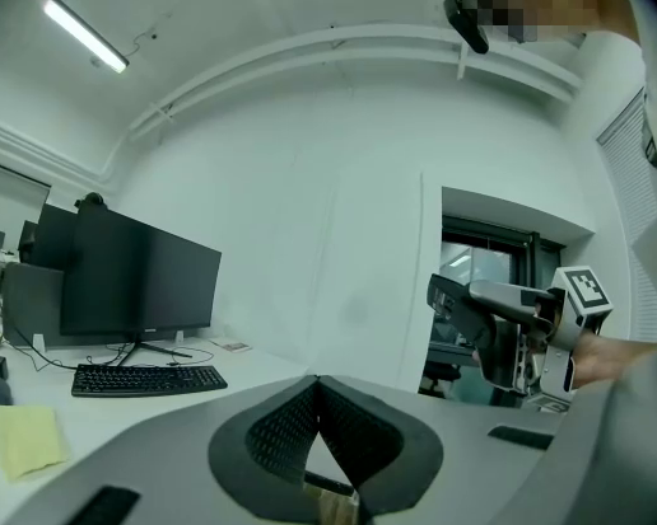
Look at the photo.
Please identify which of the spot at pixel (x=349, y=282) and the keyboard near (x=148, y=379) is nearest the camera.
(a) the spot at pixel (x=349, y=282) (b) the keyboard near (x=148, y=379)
b
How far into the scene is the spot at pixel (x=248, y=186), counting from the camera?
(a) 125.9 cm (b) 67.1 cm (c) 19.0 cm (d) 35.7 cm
a
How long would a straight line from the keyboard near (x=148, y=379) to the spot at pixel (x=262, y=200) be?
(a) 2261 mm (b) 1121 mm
b
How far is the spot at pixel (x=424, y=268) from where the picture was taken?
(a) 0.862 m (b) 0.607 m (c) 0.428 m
a
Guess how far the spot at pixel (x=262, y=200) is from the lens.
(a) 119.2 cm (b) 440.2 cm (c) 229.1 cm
a
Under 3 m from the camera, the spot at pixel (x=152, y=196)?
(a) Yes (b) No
a
